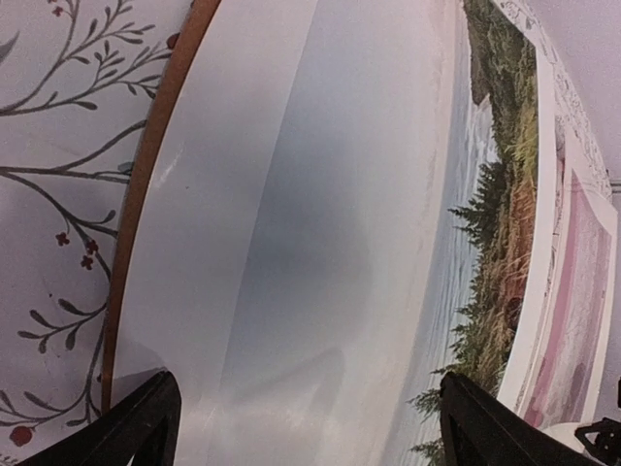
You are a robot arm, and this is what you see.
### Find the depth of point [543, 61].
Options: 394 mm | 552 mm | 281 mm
281 mm

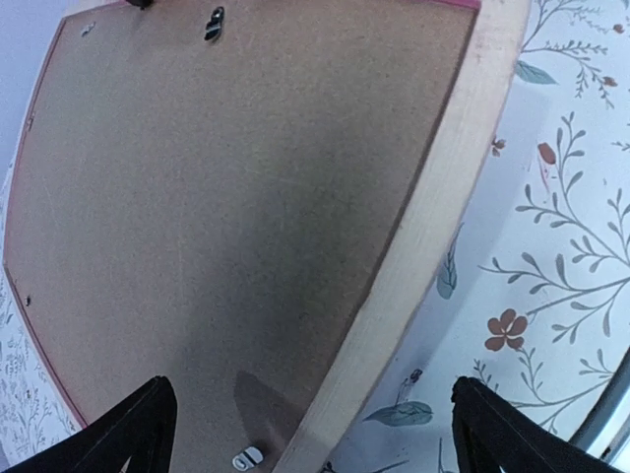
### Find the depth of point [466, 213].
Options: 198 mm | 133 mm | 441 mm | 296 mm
133 mm

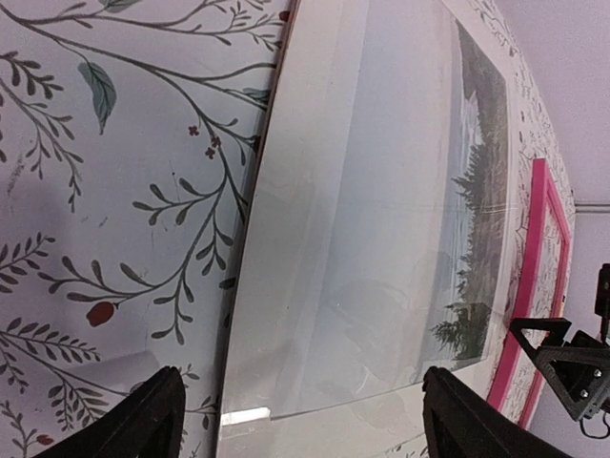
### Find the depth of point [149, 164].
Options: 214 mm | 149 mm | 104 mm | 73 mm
104 mm

